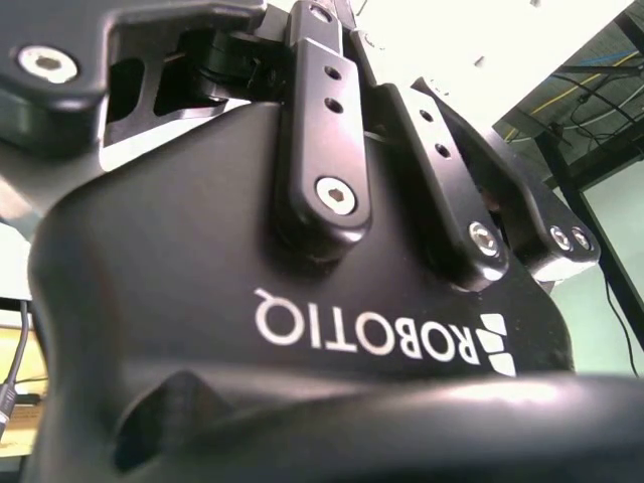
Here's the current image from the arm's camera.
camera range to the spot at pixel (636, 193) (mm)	1258
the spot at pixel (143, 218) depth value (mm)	66
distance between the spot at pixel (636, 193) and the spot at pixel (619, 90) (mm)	330
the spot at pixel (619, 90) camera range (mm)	1226
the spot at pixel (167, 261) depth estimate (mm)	63
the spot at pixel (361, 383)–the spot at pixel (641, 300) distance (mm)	1533
